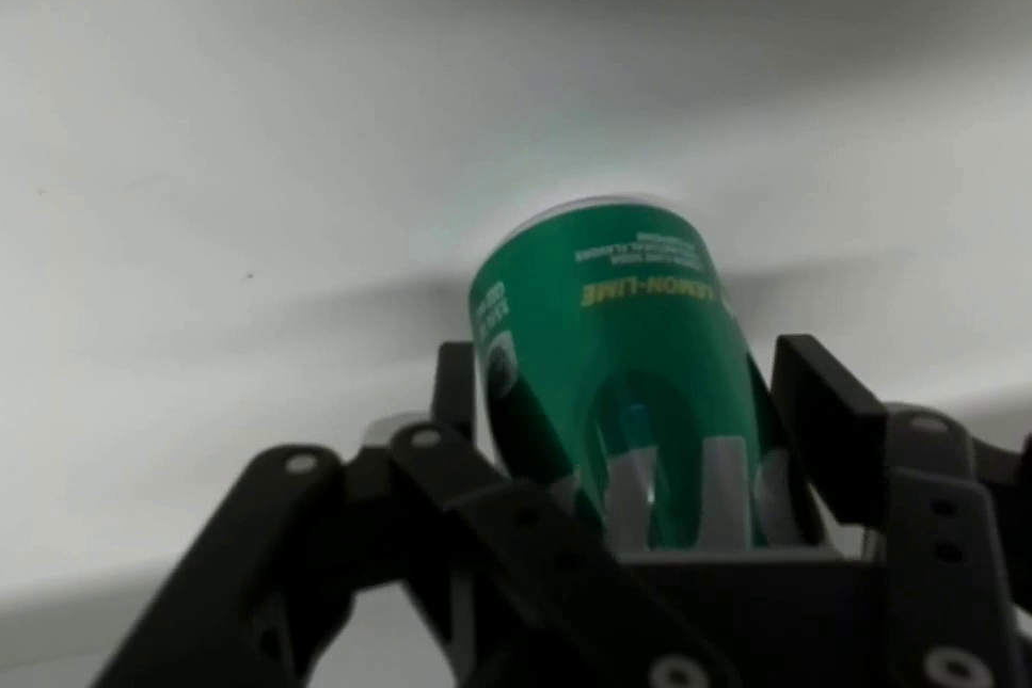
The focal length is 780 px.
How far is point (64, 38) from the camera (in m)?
0.121
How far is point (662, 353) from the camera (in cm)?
14.2
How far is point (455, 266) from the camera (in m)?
0.174
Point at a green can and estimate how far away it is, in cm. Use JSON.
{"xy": [635, 425], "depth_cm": 13.5}
